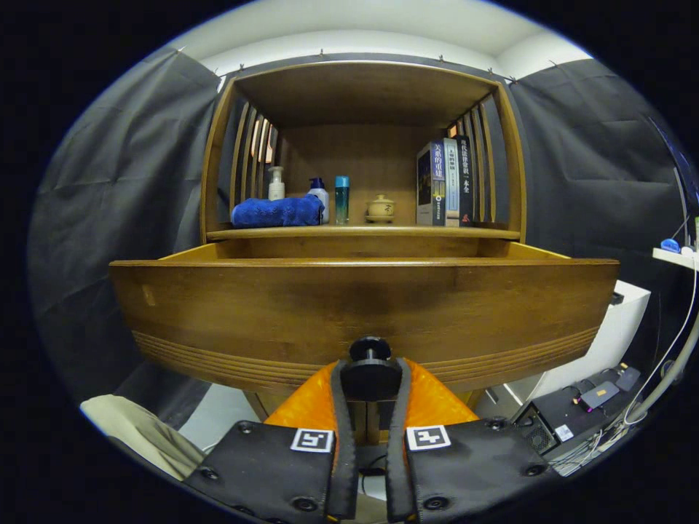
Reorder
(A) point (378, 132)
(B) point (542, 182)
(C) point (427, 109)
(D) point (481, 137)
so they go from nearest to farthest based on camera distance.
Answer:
1. (D) point (481, 137)
2. (C) point (427, 109)
3. (A) point (378, 132)
4. (B) point (542, 182)

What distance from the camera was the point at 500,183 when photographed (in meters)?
0.98

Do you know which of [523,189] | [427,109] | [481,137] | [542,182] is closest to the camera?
[523,189]

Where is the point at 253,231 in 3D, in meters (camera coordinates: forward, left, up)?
(0.369, 0.158, 0.059)

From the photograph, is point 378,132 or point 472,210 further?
point 378,132

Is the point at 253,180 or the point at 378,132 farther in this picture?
the point at 378,132

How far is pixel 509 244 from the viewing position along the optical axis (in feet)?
1.12

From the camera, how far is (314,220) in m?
0.44

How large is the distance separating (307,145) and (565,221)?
1267mm

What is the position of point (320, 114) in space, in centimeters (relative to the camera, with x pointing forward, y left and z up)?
(57.1, 9.9, 49.8)

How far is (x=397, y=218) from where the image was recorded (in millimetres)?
708

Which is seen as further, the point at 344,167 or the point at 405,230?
the point at 344,167

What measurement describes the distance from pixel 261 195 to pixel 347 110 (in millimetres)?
366

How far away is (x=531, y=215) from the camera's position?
1.02m

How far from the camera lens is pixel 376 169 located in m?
0.68

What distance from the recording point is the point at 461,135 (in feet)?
1.57

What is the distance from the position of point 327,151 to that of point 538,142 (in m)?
1.24

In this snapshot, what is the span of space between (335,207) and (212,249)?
16.54 inches

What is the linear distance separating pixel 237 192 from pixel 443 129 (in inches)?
26.03

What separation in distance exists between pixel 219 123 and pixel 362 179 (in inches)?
18.21

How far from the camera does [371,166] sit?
674 millimetres

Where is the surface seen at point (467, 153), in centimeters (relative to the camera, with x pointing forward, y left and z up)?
(48.4, -28.4, 31.8)

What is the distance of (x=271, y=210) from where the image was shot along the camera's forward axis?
1.365ft
